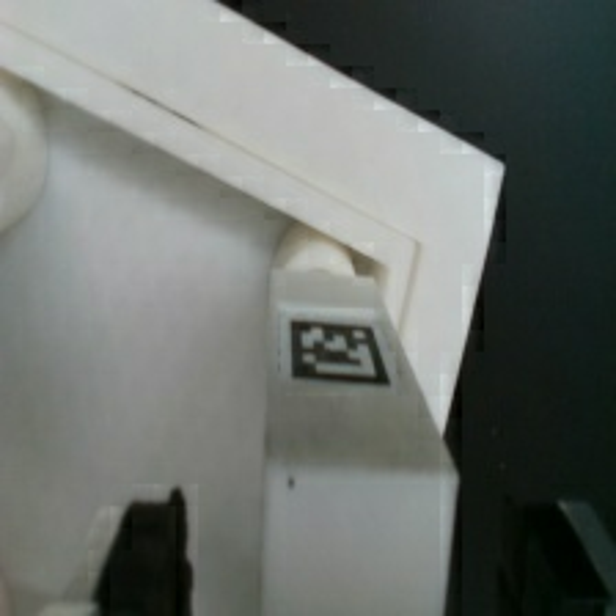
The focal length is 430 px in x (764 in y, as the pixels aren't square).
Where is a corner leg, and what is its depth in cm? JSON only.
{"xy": [358, 455], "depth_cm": 6.8}
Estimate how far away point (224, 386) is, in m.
0.170
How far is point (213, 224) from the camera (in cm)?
15.9
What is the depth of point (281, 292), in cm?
11.3
